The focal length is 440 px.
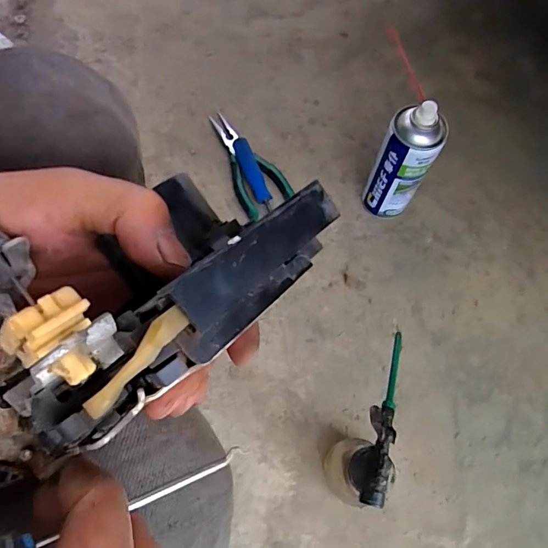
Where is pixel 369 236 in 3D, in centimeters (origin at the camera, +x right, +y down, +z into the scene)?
(13.5, -5.3, 61.7)

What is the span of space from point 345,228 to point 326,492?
1.102 ft

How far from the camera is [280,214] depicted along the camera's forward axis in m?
0.16

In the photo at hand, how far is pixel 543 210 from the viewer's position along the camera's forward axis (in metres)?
0.62

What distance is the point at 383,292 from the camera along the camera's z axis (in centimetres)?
57.7

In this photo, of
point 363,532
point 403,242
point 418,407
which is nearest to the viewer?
point 363,532

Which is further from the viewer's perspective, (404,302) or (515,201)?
(515,201)

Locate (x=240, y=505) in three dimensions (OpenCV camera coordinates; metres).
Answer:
(-0.038, 0.257, 0.486)

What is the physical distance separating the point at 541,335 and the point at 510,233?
0.15 m

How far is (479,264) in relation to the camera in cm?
59.0

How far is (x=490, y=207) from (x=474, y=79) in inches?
9.51

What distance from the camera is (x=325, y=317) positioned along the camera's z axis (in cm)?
56.7

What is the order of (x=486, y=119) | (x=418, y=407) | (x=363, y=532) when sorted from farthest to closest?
(x=486, y=119) → (x=418, y=407) → (x=363, y=532)

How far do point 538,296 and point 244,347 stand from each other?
0.53 m

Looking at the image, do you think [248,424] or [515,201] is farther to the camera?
[515,201]

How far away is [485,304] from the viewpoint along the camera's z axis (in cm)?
57.0

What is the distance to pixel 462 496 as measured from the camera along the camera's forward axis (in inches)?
19.53

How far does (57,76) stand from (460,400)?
21.00 inches

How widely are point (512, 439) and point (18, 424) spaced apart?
551 millimetres

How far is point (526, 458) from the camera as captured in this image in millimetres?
515

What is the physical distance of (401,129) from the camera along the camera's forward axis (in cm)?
49.5

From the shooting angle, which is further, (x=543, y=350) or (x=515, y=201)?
(x=515, y=201)

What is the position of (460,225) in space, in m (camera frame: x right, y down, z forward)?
(0.263, -0.068, 0.615)
